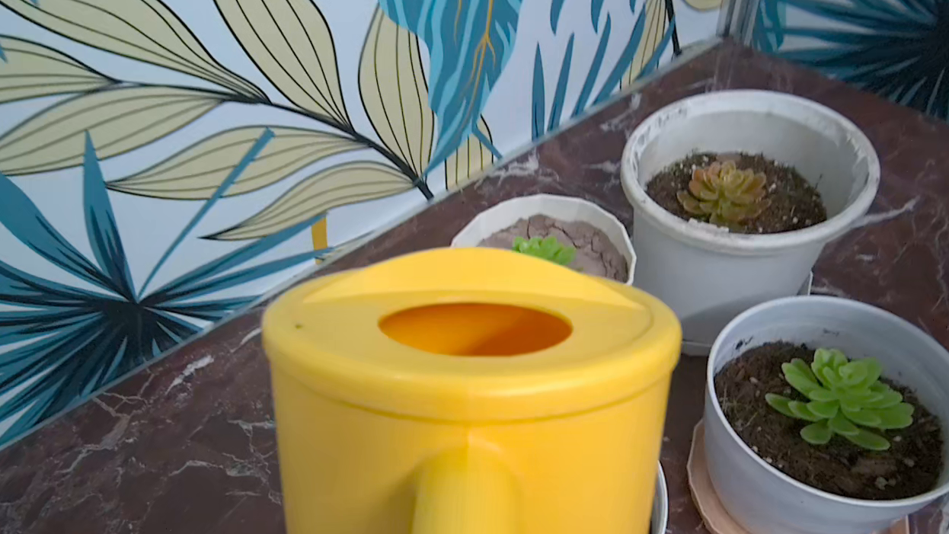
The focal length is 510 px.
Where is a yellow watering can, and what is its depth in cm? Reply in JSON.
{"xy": [474, 371], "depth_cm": 8.3}
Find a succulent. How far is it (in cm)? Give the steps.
Position in the image: (854, 406)
Opposite edges: (802, 438), (879, 363)
Span in the image = √((879 - 802)² + (438 - 363)²) = 107 px
Physical span ≈ 5.9 cm
Depth = focal length · physical span / span in the image = 510 · 5.9 / 107 = 28.1 cm
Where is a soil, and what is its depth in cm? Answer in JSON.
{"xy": [845, 469], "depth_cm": 28.9}
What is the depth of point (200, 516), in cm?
44.5
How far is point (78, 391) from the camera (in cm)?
56.5
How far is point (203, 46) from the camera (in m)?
0.449
